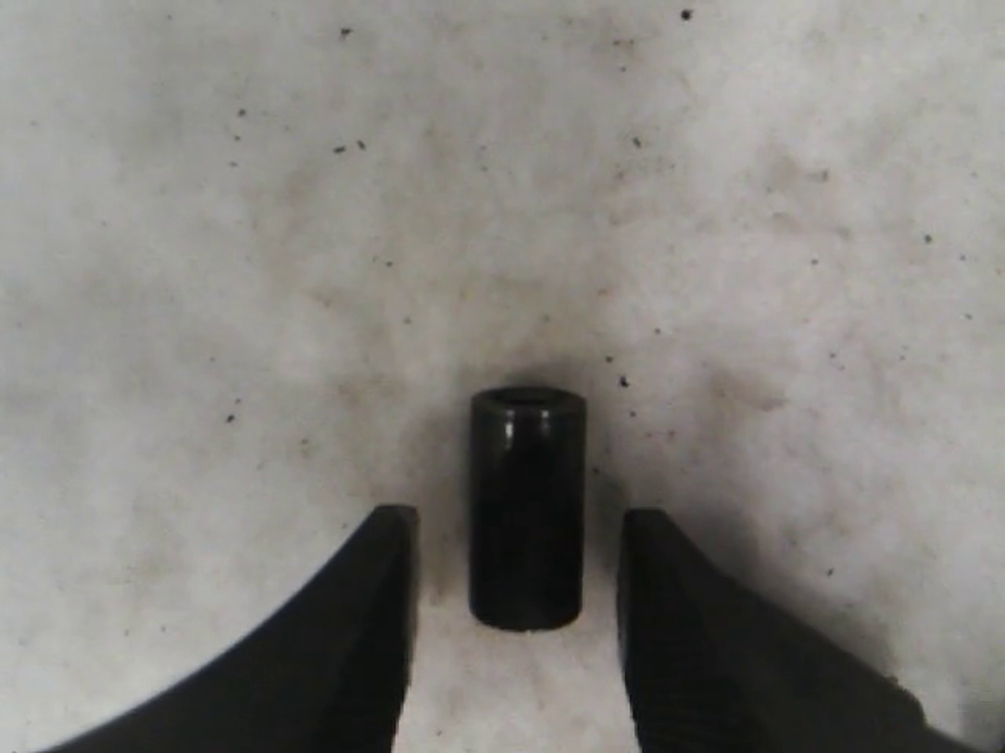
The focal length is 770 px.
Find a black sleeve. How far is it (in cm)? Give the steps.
Position in the image: (528, 502)
Opposite edges: (522, 631), (529, 386)
Apparent size = sqrt((529 - 522)^2 + (631 - 386)^2) = 245 px
True size ≈ 3.8 cm
Depth = focal length * true size / apparent size = 770 * 3.8 / 245 = 11.9 cm
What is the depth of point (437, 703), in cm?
13.9
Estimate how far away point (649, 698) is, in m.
0.100
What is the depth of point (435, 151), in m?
0.127
